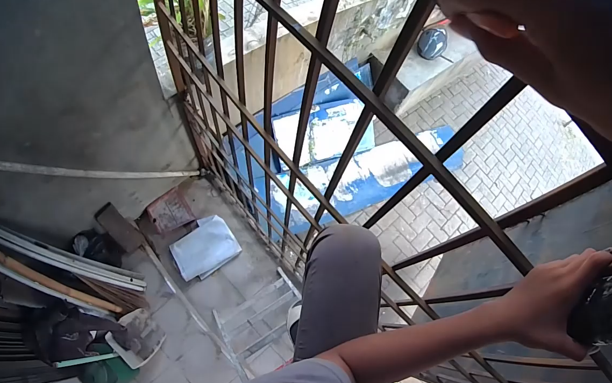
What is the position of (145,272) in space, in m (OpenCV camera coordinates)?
(-0.929, 0.450, 1.690)

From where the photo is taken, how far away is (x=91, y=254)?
1.466 metres

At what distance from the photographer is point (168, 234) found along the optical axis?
1.879 meters

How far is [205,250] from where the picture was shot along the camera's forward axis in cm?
186.7

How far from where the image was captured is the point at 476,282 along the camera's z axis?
1.531 metres

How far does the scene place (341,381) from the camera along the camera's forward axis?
0.371 meters

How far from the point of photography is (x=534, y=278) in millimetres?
305

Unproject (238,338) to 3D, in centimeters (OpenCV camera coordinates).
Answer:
(-42.7, 84.8, 178.3)

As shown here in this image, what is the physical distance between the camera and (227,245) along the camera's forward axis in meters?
1.858

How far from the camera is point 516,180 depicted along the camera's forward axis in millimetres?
2669

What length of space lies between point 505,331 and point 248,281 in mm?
1731

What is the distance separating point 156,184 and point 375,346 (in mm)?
1715

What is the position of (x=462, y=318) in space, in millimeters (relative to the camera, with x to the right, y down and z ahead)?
(180, 155, 343)

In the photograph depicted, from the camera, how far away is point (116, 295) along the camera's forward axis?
150.1 centimetres

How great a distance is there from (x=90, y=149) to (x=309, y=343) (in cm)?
120.8
